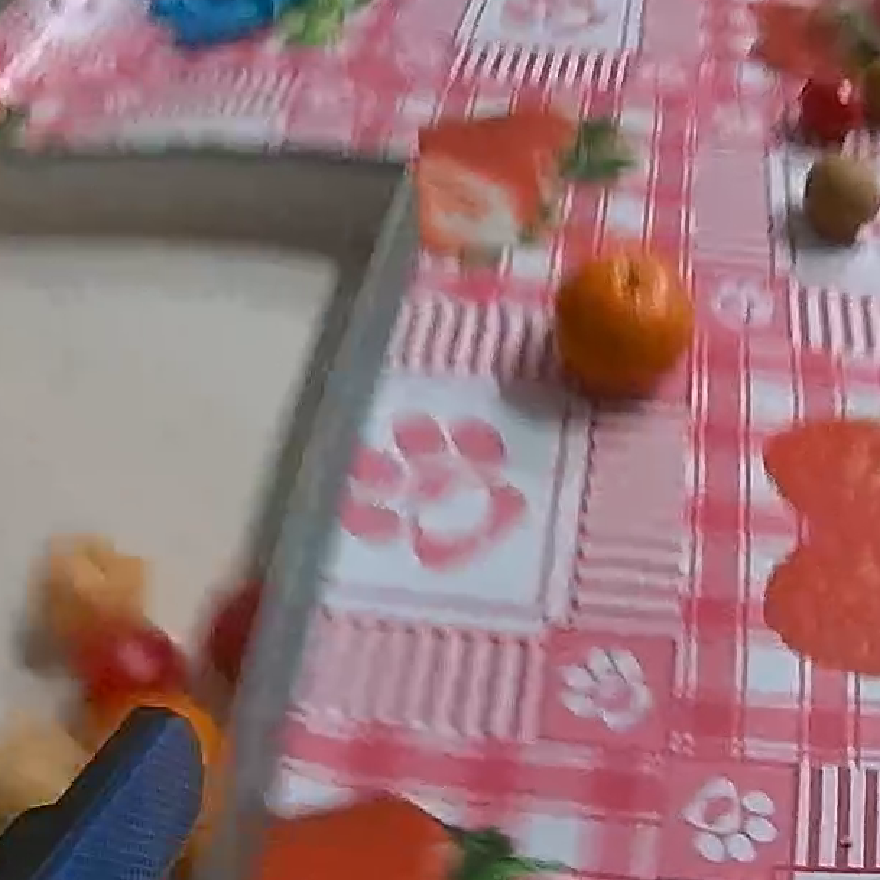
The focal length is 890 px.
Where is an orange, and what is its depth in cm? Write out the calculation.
Pixel: (627, 321)
Edges: (624, 252), (624, 396)
Span in pixels = 396 - 252 = 144 px
True span ≈ 3.8 cm
Depth = focal length · true span / span in pixels = 890 · 3.8 / 144 = 23.5 cm
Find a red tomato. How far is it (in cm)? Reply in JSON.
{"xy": [122, 659], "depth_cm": 17.0}
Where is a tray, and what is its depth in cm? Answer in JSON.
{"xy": [129, 347], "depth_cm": 24.3}
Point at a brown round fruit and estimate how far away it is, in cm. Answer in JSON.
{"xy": [844, 190], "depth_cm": 26.5}
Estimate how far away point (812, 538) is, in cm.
21.8
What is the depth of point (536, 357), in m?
0.249
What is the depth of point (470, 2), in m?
0.362
